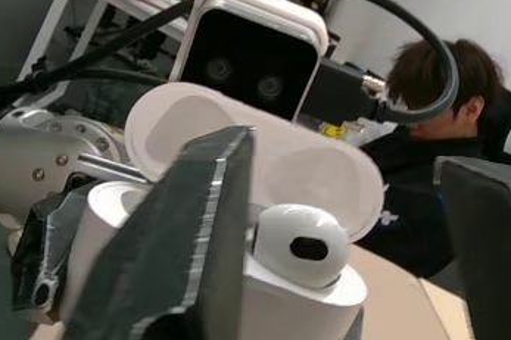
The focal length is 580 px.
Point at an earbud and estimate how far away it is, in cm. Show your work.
Position in the image: (301, 243)
Endpoints: (294, 284), (308, 207)
Size in the image = √((308 - 294)² + (284 - 207)²) = 78 px
Physical size ≈ 1.6 cm
Distance from the camera = focal length × physical size / size in the image = 580 × 1.6 / 78 = 11.9 cm
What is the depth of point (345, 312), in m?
0.121
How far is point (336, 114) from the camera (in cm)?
21.7
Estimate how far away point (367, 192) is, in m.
0.146
